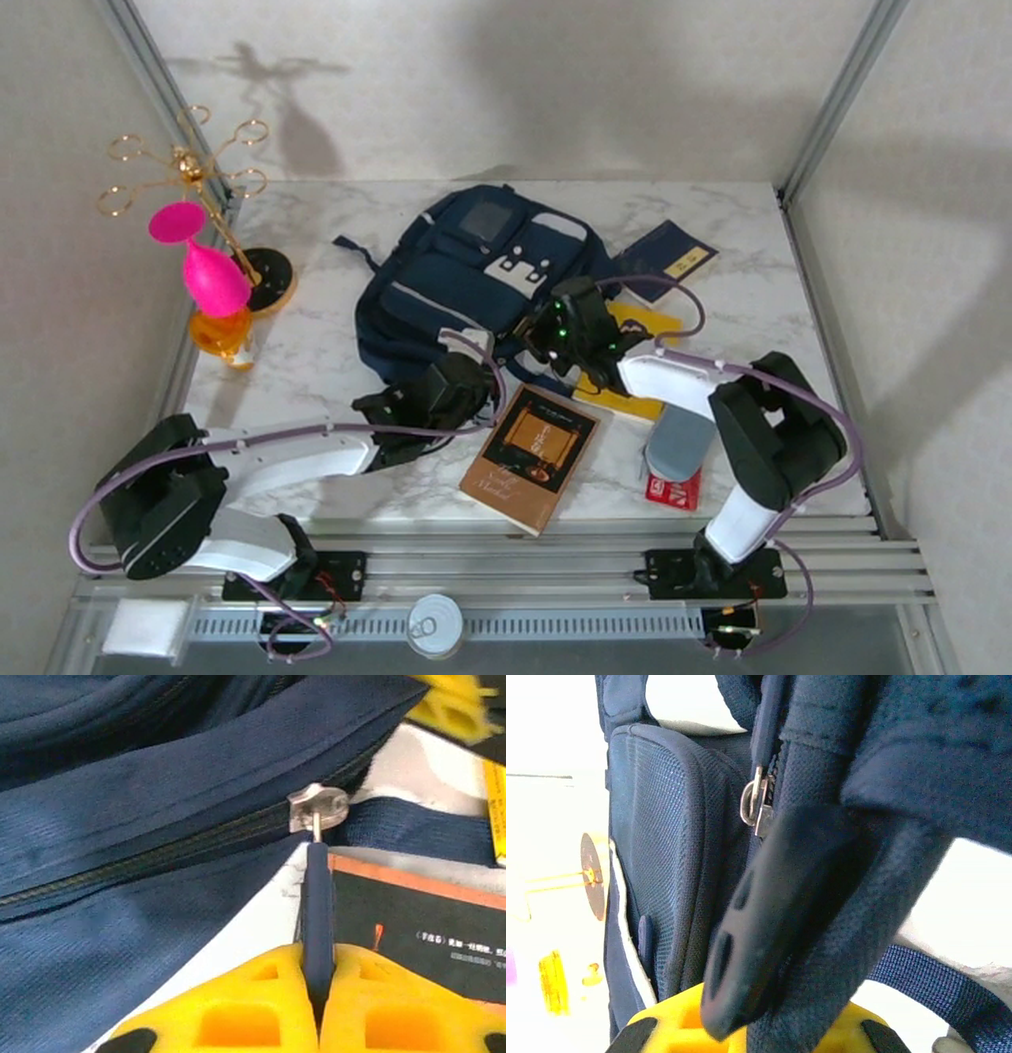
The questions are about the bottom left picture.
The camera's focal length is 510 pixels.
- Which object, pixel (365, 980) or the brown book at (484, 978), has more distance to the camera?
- The brown book at (484, 978).
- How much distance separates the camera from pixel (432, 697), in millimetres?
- 116 millimetres.
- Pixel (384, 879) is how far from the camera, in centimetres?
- 20.1 centimetres.
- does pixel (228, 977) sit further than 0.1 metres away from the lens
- No.
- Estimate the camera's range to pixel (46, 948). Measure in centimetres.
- 16.2 centimetres.
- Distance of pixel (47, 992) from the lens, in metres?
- 0.166 metres.
